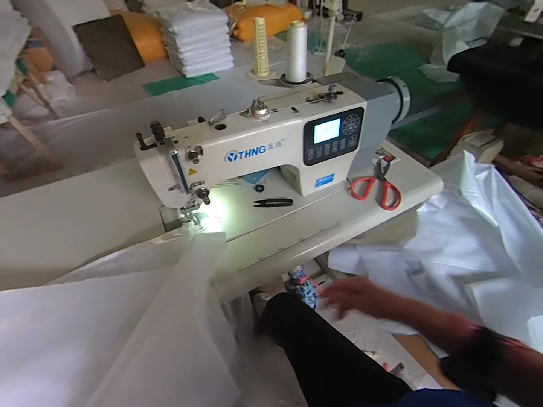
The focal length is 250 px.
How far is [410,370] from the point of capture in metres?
0.998

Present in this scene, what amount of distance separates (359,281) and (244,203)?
0.328 m

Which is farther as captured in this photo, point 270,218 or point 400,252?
point 400,252

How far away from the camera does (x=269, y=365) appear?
3.408 ft

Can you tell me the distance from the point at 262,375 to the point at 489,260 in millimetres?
902

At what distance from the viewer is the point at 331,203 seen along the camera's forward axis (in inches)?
25.15

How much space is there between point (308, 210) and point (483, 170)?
573mm

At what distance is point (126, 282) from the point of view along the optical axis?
0.478 meters

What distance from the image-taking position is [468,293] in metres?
0.686

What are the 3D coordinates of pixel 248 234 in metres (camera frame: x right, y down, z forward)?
(-0.049, 0.066, 0.546)

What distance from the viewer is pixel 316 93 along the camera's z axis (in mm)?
562

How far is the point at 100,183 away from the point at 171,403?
638 mm

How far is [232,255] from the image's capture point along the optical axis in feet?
1.714

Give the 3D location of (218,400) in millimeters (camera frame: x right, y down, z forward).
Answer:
(-90, 340, 436)

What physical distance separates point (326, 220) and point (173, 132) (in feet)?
1.256

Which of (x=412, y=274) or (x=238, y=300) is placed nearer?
(x=238, y=300)

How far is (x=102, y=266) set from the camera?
1.694 feet

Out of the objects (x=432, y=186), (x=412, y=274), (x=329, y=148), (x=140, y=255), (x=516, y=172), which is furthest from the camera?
(x=516, y=172)

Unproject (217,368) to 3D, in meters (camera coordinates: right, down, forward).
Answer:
(-0.096, 0.295, 0.452)

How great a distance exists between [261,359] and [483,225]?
3.074 ft

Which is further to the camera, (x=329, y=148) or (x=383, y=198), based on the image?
(x=383, y=198)

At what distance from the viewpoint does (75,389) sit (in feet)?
1.327

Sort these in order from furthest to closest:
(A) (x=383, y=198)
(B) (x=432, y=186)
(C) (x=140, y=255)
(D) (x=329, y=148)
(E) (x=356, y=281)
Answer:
(B) (x=432, y=186) > (A) (x=383, y=198) > (D) (x=329, y=148) > (C) (x=140, y=255) > (E) (x=356, y=281)
